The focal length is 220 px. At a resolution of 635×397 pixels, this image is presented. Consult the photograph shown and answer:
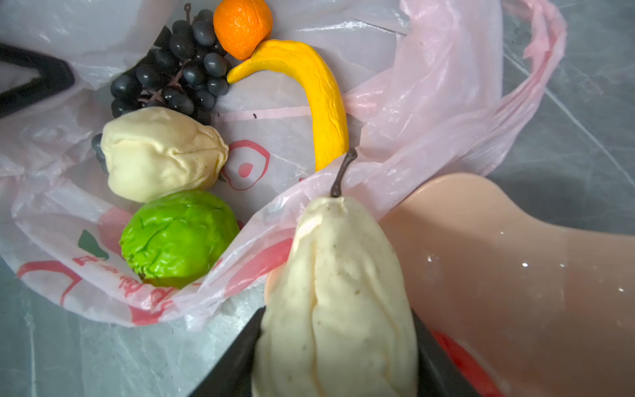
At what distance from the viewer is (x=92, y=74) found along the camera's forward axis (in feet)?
0.555

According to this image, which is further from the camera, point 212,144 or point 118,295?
point 212,144

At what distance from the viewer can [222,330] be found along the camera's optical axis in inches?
7.11

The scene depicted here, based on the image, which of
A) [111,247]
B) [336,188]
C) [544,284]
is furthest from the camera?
[111,247]

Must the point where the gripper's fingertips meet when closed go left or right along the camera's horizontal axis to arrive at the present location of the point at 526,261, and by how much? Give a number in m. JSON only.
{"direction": "right", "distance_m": 0.108}

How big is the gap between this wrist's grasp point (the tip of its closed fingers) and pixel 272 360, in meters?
0.034

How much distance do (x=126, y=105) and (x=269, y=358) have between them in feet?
0.781

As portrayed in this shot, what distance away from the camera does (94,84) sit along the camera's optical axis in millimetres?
175

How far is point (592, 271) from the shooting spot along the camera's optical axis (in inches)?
4.33

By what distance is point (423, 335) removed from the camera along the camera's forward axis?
81mm

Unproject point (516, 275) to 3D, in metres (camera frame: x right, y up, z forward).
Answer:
(0.106, -0.045, 0.128)

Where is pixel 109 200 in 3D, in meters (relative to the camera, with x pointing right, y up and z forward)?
(-0.192, -0.007, 0.192)

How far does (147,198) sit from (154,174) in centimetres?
1.9

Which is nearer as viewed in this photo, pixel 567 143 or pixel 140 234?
pixel 140 234

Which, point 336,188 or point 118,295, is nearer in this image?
point 336,188

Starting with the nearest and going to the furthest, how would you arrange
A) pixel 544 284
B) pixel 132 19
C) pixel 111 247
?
pixel 544 284 < pixel 132 19 < pixel 111 247

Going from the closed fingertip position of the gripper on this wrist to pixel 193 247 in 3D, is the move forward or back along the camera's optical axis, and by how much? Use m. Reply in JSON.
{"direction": "forward", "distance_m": 0.044}

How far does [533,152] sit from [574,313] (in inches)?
4.09

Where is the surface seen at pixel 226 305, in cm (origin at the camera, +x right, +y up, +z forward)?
(-8.7, -8.9, 18.5)

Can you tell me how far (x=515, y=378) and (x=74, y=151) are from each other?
35.9cm

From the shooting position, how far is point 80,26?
5.65 inches

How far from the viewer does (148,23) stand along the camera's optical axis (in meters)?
0.159

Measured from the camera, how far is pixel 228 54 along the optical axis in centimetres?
22.4

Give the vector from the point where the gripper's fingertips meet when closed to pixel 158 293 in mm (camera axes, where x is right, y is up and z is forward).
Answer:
(-97, -4, 32)

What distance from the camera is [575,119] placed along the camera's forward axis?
0.554 ft

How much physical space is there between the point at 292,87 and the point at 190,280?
0.175 metres

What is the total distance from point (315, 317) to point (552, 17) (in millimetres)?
170
